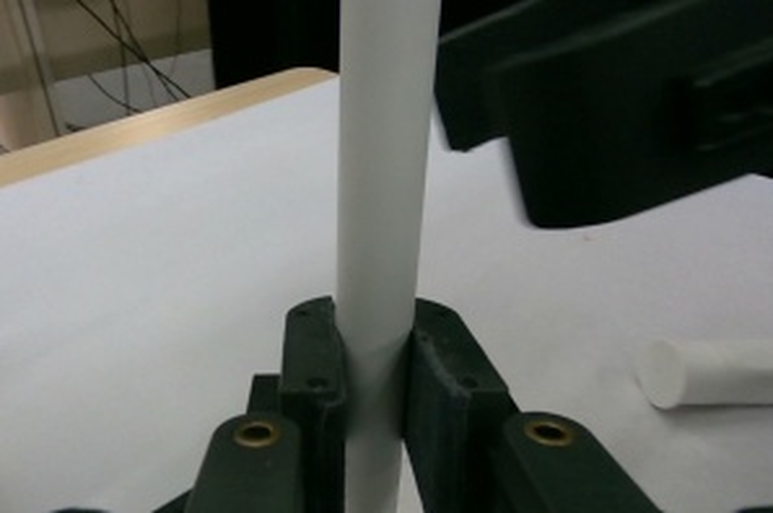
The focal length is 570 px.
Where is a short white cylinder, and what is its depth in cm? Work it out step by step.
Pixel: (758, 371)
Edge pixels: (753, 339), (754, 404)
Apparent span = √((754 − 753)² + (404 − 339)²) = 65 px
Actual span ≈ 2.5 cm
Distance from the camera = focal length × actual span / apparent span = 570 × 2.5 / 65 = 21.9 cm
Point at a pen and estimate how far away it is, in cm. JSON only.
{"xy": [382, 190], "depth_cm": 8.2}
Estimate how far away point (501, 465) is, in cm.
7.0
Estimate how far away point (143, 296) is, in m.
0.268
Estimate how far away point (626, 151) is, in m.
0.070
